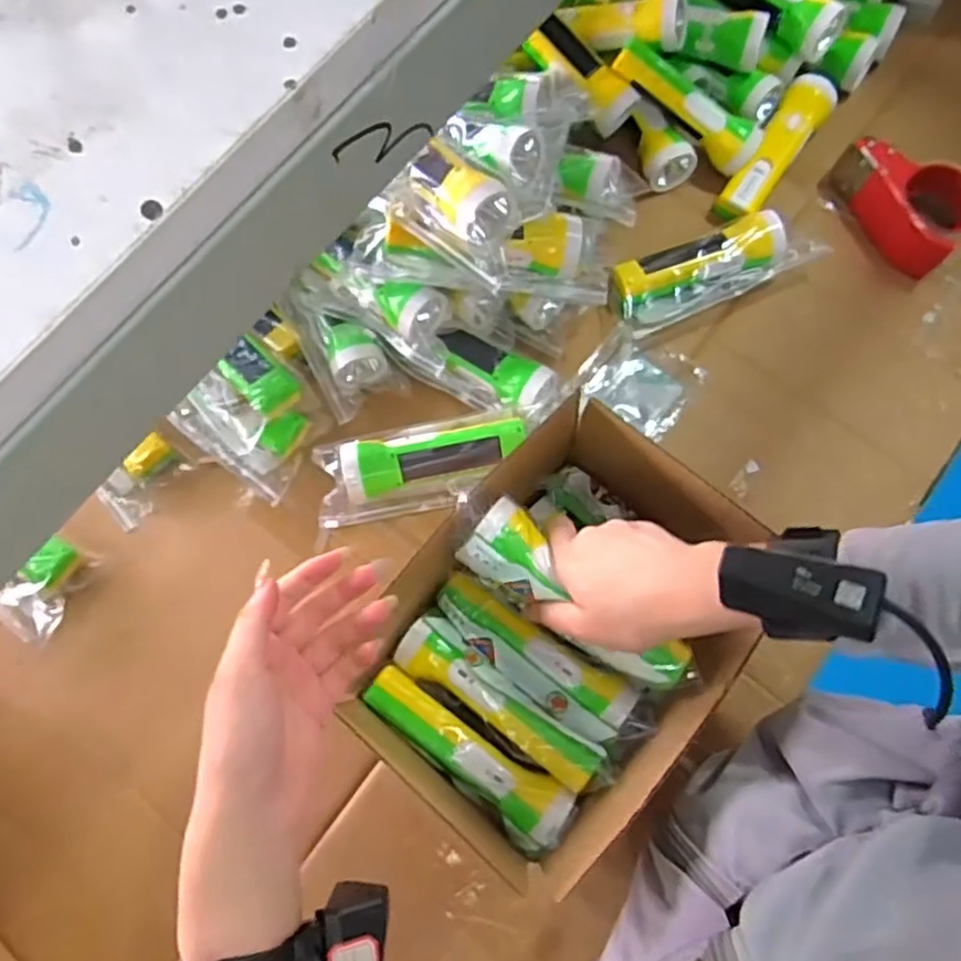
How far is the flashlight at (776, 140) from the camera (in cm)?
77.1
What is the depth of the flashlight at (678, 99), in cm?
74.9
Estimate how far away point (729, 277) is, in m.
0.70
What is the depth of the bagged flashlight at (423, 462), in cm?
66.6
